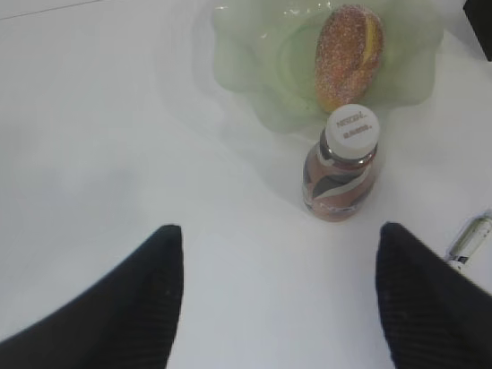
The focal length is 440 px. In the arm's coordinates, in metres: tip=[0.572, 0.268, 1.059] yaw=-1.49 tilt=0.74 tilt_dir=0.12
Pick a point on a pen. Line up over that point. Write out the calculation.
Pen: at (471, 238)
Where the gripper would land: (284, 295)
Error right in the image ≈ 0.162 m
Error up in the image ≈ 0.049 m
Image right, in the arm's axes = (cos(yaw), sin(yaw)) = (cos(-1.49), sin(-1.49)) = (0.081, -0.997)
Image up, in the arm's axes = (-sin(yaw), cos(yaw)) = (0.997, 0.081)
Move = error right · image right + error up · image up = 0.162 · (0.081, -0.997) + 0.049 · (0.997, 0.081) = (0.062, -0.158) m
New position = tip + move = (0.572, 0.268) + (0.062, -0.158) = (0.634, 0.110) m
Distance to move = √(0.062² + (-0.158)²) = 0.170 m
Lined up before moving (within 0.02 m)? 0.170 ≥ 0.02, so no
